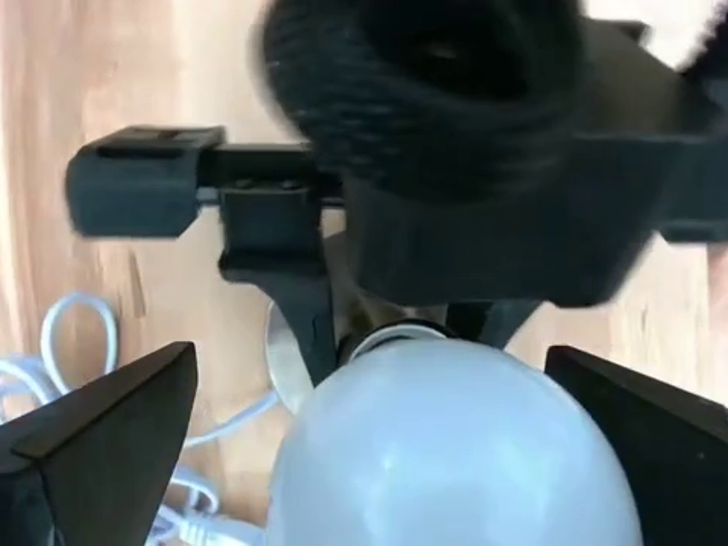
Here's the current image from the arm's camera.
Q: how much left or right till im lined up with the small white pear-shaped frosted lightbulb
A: Right 0.2 inches
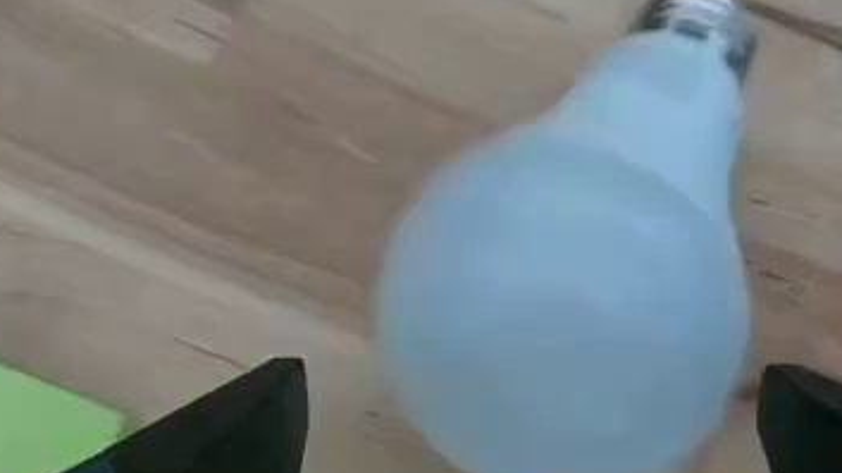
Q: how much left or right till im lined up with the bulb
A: Right 0.4 inches
